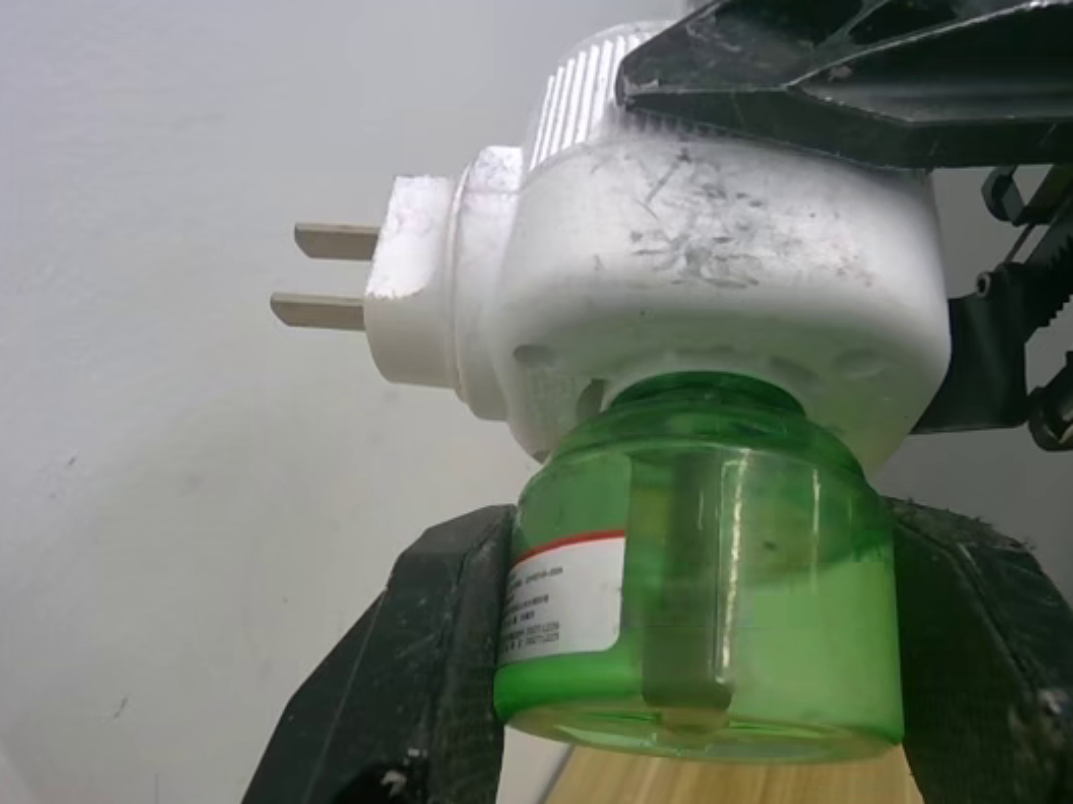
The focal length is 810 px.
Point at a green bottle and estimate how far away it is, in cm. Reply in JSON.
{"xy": [696, 595], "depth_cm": 6.9}
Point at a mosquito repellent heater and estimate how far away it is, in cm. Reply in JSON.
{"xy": [687, 250], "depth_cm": 7.3}
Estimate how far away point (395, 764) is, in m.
0.058
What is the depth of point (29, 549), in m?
0.190
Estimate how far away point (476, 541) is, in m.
0.080
